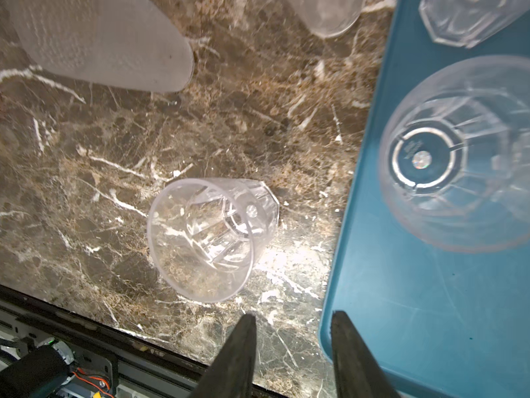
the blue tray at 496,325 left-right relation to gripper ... right
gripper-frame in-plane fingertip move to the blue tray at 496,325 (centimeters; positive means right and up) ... 17.9, -9.4
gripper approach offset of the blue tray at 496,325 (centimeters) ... 6.8
